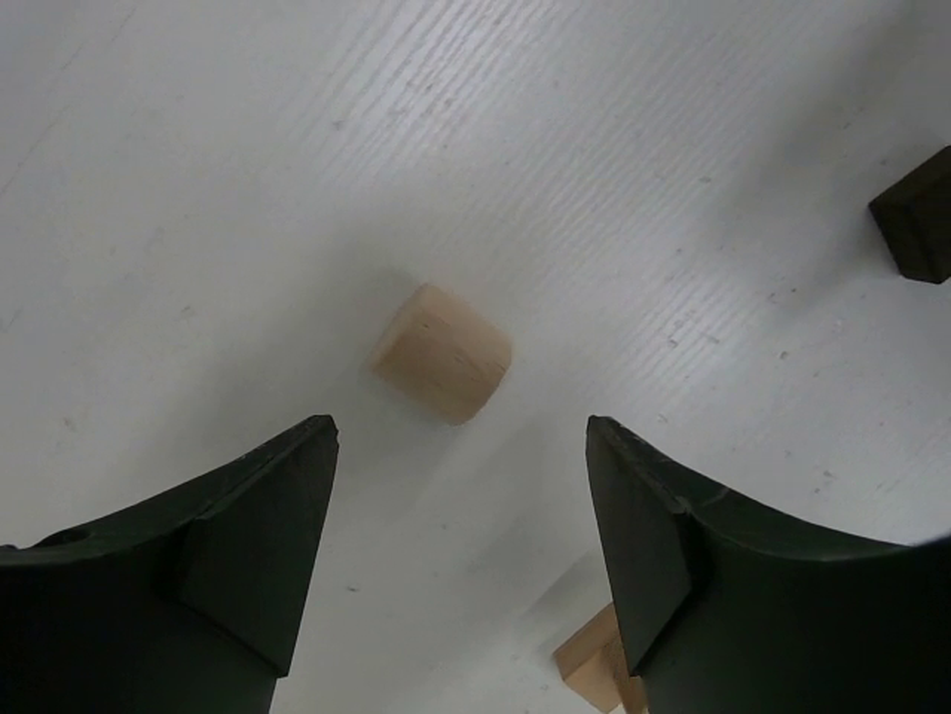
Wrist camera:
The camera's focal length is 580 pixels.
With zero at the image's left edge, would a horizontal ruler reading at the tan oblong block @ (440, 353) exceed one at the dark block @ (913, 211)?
No.

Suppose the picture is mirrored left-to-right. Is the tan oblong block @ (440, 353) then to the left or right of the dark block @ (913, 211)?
Right.

